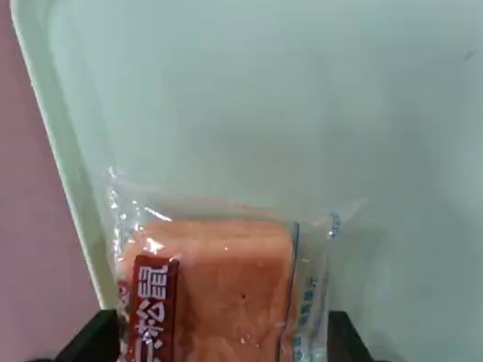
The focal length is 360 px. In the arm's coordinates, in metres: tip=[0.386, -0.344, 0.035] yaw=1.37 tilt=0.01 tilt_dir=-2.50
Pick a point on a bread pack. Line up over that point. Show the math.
Bread pack: pixel (215, 315)
Going straight down, the gripper lands at: (225, 316)
Gap right in the picture ~ -0.003 m
Gap up in the picture ~ 0.005 m
Picture right, in the arm's axes = (cos(yaw), sin(yaw)) = (cos(1.37), sin(1.37)) = (0.199, 0.980)
Picture up, in the arm's axes = (-sin(yaw), cos(yaw)) = (-0.980, 0.199)
Move = gap right * picture right + gap up * picture up = -0.003 * (0.199, 0.980) + 0.005 * (-0.980, 0.199) = (-0.005, -0.002) m
Target = tip + move = (0.386, -0.344) + (-0.005, -0.002) = (0.381, -0.346) m
Distance to move = sqrt((-0.005)**2 + (-0.002)**2) = 0.005 m
Lined up already (within 0.02 m)? 0.005 < 0.02, so yes
